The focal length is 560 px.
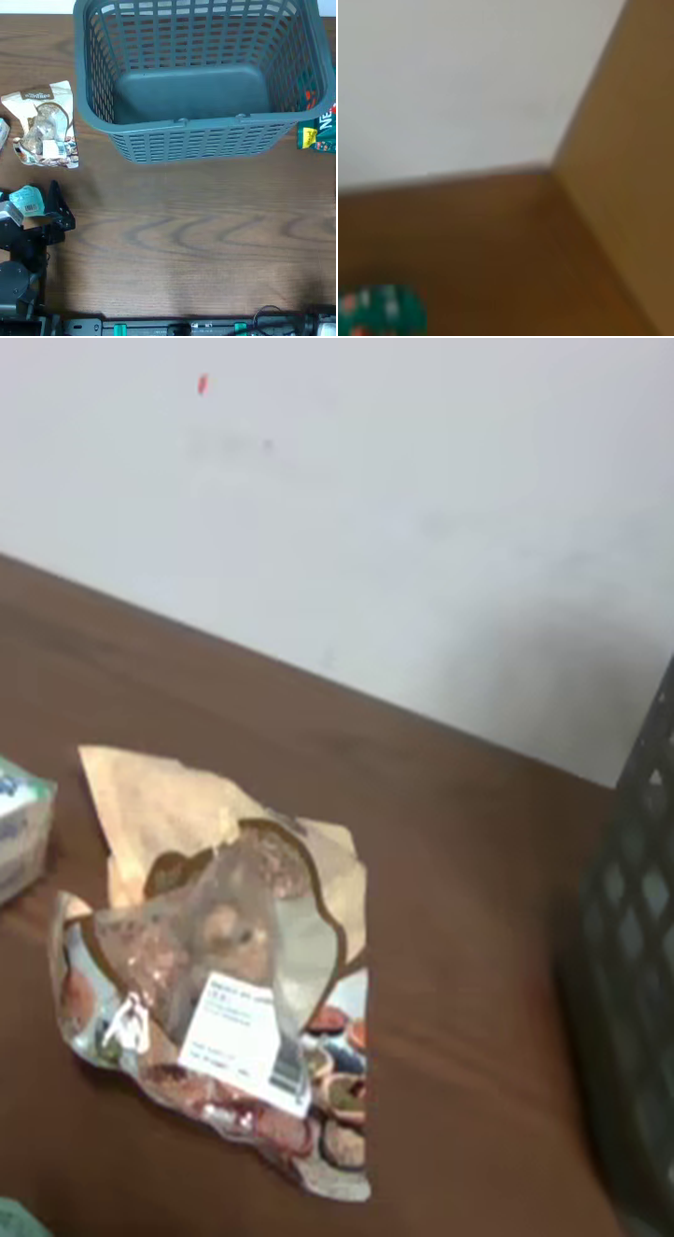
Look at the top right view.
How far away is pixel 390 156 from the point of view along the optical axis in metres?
0.753

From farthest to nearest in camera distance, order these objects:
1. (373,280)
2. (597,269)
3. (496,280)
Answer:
(597,269) → (496,280) → (373,280)

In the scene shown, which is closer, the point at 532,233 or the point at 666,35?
the point at 666,35

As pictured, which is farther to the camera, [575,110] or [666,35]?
[575,110]

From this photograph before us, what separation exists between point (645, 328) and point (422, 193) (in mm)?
343

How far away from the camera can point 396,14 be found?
0.591 m

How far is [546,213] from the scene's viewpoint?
2.752 feet

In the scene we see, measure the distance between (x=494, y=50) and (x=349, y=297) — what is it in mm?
342

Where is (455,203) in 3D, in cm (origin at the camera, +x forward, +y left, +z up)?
(80.3, 7.5, -5.0)

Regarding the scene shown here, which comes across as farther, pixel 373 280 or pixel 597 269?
pixel 597 269

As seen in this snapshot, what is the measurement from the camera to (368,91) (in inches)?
25.69

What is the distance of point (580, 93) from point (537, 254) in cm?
23.8

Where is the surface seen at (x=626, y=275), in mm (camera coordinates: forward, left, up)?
(788, -159, -144)

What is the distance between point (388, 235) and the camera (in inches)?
28.59

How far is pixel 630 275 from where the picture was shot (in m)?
0.785

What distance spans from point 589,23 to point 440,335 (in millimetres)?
427

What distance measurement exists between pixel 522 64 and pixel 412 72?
0.495 feet

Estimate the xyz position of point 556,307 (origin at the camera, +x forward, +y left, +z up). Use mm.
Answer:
(726, -60, -176)

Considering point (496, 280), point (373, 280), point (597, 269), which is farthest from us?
point (597, 269)

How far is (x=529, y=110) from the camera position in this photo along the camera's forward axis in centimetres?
80.4

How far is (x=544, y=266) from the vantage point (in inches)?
30.26

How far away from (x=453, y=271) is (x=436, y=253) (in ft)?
0.116

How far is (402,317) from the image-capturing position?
1.804 feet
